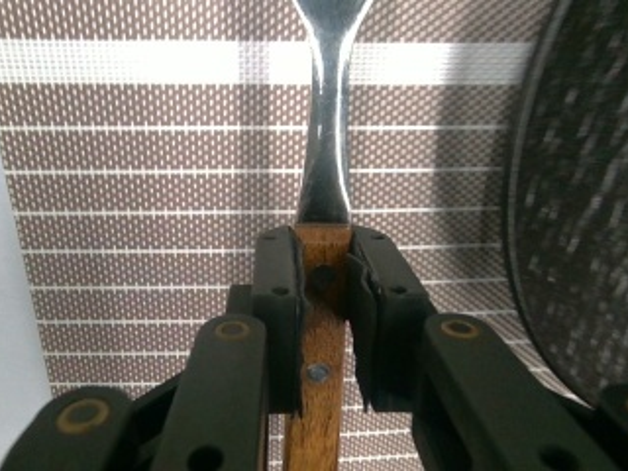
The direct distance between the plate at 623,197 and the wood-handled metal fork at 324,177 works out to 9.7 cm.
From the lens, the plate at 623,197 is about 13.3 cm away.
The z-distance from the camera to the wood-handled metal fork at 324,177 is 9.5 cm.
